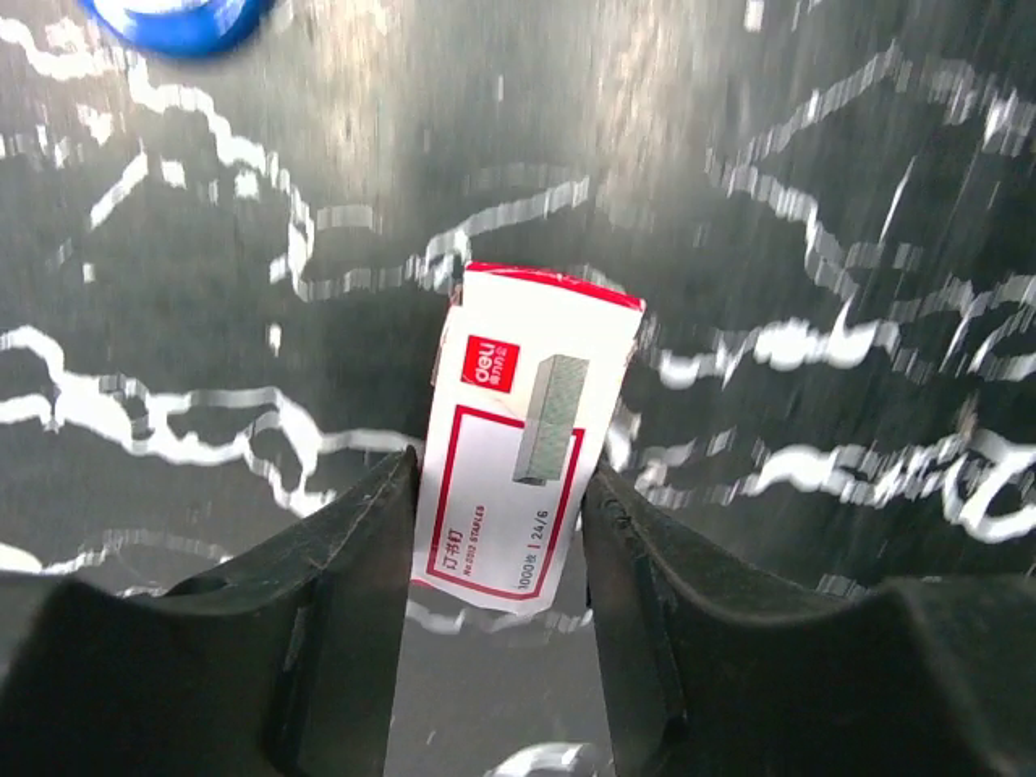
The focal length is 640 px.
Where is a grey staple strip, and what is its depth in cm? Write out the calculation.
Location: (556, 397)
Edges: (534, 483), (566, 357)
Apparent span = √((566 - 534)² + (483 - 357)²) = 130 px
Actual span ≈ 2.7 cm
Depth = focal length · actual span / apparent span = 640 · 2.7 / 130 = 13.3 cm
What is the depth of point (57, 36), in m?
0.116
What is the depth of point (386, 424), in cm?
14.8
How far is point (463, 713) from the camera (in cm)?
18.0
